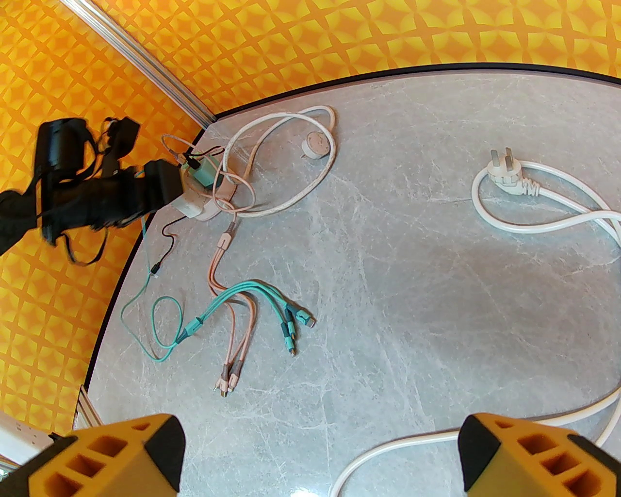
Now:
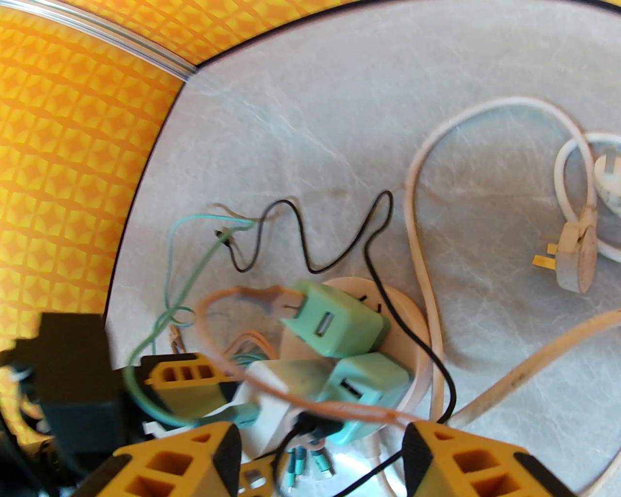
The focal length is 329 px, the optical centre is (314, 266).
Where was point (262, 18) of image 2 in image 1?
[284, 80]
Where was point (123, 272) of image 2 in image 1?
[131, 283]
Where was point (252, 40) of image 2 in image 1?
[272, 97]
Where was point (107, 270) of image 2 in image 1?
[112, 284]
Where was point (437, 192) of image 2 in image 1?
[419, 201]
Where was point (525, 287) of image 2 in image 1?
[481, 250]
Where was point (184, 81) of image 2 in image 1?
[203, 129]
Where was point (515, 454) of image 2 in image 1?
on the gripper
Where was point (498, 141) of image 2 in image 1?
[459, 168]
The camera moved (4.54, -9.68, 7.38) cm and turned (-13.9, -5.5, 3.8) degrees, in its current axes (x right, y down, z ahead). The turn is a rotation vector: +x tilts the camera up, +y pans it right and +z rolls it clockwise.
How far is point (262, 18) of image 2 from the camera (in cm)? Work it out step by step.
Same point in image 1: (284, 80)
Lens distortion: too large to triangulate
Depth by eye ≈ 39.0 cm
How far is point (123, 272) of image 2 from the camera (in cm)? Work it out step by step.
Same point in image 1: (131, 283)
Lens distortion: too large to triangulate
Depth by eye ≈ 52.7 cm
